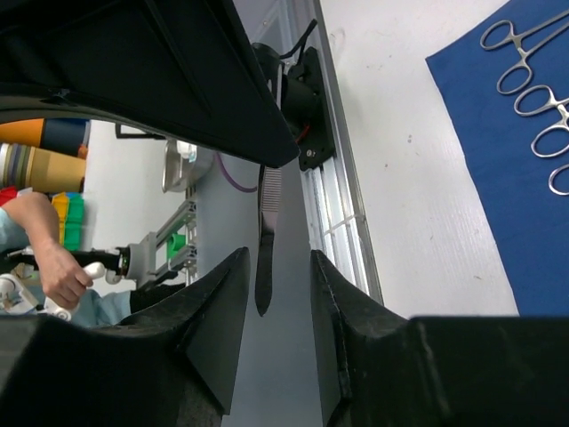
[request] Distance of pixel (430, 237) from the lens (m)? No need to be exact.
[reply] 0.35 meters
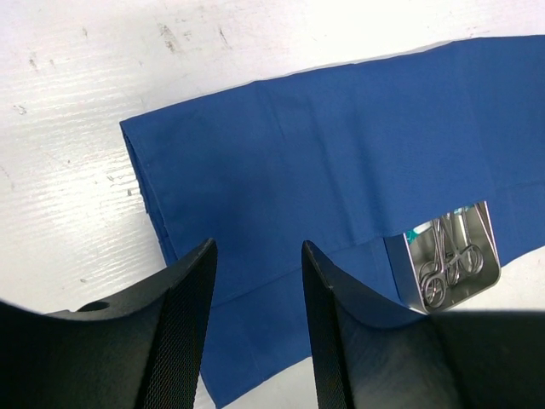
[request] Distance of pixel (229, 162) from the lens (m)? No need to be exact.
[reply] 0.24 meters
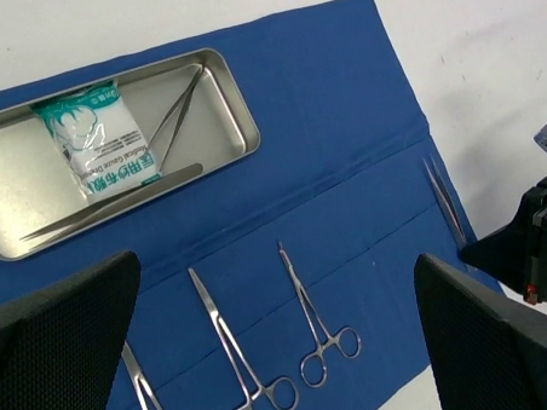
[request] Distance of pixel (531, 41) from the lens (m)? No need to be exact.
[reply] 0.61 meters
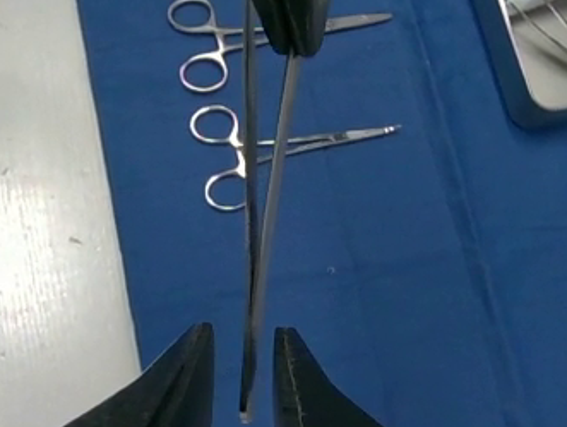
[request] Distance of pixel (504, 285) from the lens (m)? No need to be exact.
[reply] 0.40 meters
